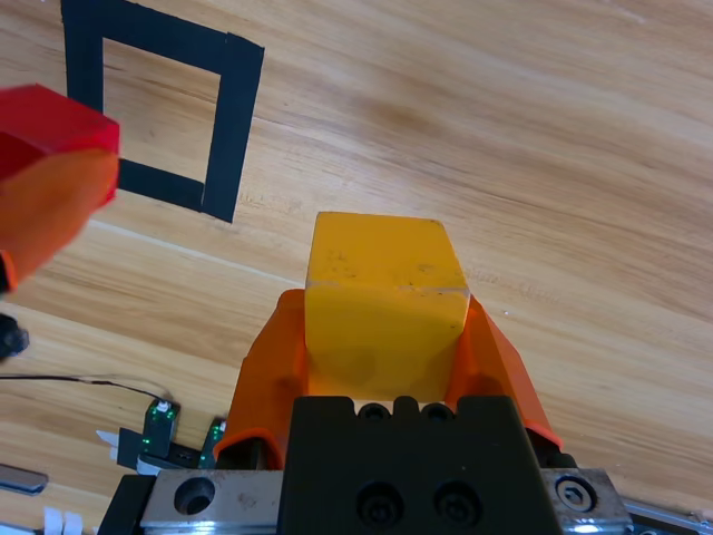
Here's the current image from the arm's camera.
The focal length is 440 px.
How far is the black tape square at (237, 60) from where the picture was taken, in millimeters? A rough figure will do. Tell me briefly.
Estimated at 223 mm.
